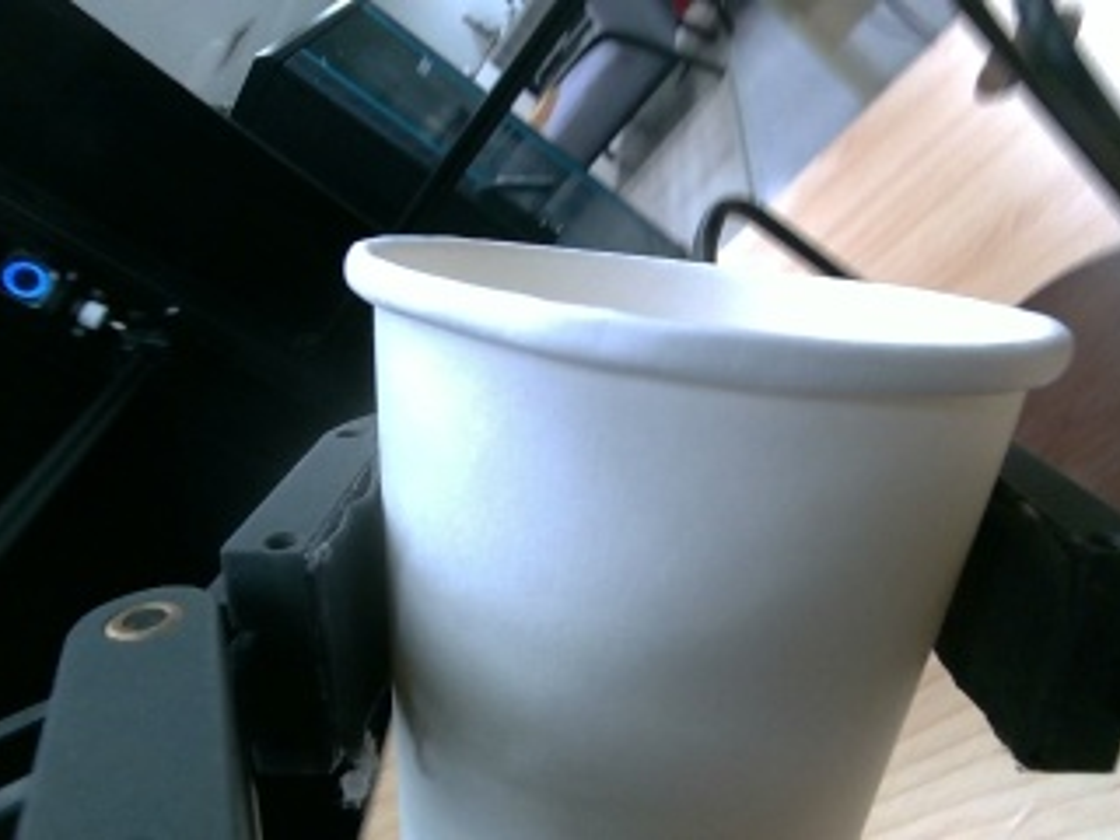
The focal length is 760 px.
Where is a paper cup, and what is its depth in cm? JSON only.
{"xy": [677, 561], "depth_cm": 5.7}
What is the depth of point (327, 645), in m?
0.068
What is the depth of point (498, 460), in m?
0.058
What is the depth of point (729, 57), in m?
3.053
